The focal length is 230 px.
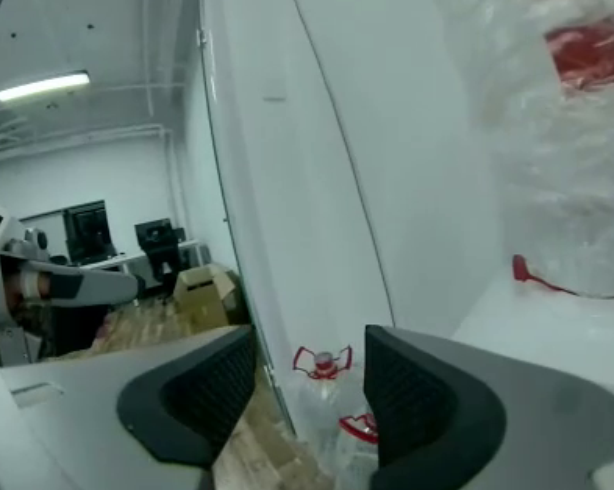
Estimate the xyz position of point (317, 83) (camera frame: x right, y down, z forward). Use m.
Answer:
(0.035, -0.518, 0.654)

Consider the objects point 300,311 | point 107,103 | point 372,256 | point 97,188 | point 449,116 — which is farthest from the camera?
point 97,188

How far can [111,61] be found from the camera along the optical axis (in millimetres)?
2066

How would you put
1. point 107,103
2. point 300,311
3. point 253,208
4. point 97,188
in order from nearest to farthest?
point 253,208 → point 300,311 → point 107,103 → point 97,188

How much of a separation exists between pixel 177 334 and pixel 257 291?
2.012m

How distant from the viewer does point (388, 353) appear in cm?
7.9

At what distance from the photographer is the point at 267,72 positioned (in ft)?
2.447

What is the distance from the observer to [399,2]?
0.351m

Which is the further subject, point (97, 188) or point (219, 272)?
point (97, 188)

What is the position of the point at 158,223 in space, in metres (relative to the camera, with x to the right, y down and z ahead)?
(-2.482, -0.301, 3.590)

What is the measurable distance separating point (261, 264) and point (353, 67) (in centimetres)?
66.9

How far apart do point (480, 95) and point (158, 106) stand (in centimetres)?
455.9

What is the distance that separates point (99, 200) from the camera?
3.288 meters

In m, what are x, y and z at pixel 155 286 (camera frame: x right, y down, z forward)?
(-2.529, 0.748, 3.617)

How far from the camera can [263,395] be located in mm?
1270

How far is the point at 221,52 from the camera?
65.9 centimetres

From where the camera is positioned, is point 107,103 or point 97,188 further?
point 97,188

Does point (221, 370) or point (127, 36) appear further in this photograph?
point (127, 36)

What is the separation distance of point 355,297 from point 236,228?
45.3 cm

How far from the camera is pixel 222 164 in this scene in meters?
0.716

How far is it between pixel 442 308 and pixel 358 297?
292 mm

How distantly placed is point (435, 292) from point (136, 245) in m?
4.526

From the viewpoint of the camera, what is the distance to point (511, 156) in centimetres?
17.9
